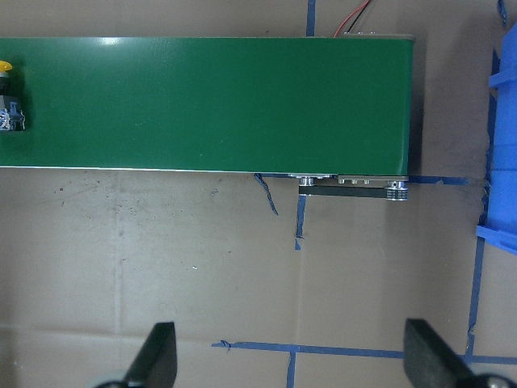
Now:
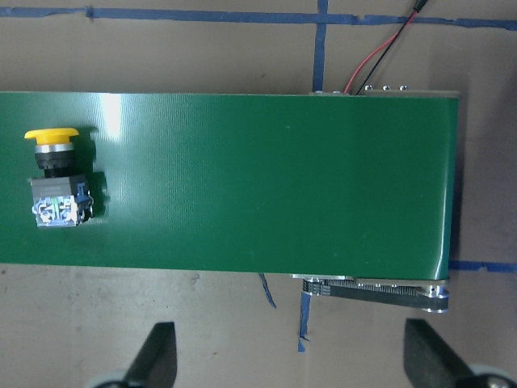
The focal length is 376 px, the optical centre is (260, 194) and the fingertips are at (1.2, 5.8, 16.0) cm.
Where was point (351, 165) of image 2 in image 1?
[330, 89]
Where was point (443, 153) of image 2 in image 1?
[402, 80]
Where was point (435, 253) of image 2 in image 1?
[396, 155]
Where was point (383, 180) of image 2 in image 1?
[355, 100]
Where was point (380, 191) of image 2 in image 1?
[353, 108]
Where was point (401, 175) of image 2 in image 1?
[370, 95]
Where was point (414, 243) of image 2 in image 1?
[381, 148]
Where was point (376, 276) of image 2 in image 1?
[352, 173]
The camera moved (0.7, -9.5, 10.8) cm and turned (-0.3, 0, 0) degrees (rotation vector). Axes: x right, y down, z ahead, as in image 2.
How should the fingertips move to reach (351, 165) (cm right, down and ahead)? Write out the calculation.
In image 1: (330, 89)
Lens distortion: small
Without the rotation = (330, 89) rotated by (0.3, 0, 0) degrees = (330, 87)
Parallax in y = 87 - 165 = -78 px
Pixels from centre = 87 - 194 = -107 px
Depth = (focal length × move down - pixels from centre × move ahead) / parallax = (376 × (-9.5) - (-107) × 10.8) / (-78) = (-3572 - (-1155.6)) / (-78) = -2416.4 / (-78) = 31.0 cm
Right of the camera = (x - centre x) × depth / focal length = (351 - 260) × 31.0 / 376 = 7.5 cm
Down from the camera = (y - centre y) × depth / focal length = (165 - 194) × 31.0 / 376 = -2.4 cm
From the fingertips = (right, down, depth) - fingertips = (7.5, -2.4, 31.0) - (1.2, 5.8, 16.0) = (6.3, -8.2, 15.0) cm
Between the fingers? no
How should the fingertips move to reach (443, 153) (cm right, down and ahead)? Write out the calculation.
In image 1: (402, 80)
Lens distortion: small
Without the rotation = (402, 80) rotated by (0.3, 0, 0) degrees = (402, 78)
Parallax in y = 78 - 153 = -75 px
Pixels from centre = 78 - 194 = -116 px
Depth = (focal length × move down - pixels from centre × move ahead) / parallax = (376 × (-9.5) - (-116) × 10.8) / (-75) = (-3572 - (-1252.8)) / (-75) = -2319.2 / (-75) = 30.9 cm
Right of the camera = (x - centre x) × depth / focal length = (443 - 260) × 30.9 / 376 = 15.0 cm
Down from the camera = (y - centre y) × depth / focal length = (153 - 194) × 30.9 / 376 = -3.4 cm
From the fingertips = (right, down, depth) - fingertips = (15.0, -3.4, 30.9) - (1.2, 5.8, 16.0) = (13.8, -9.2, 14.9) cm
Between the fingers? no
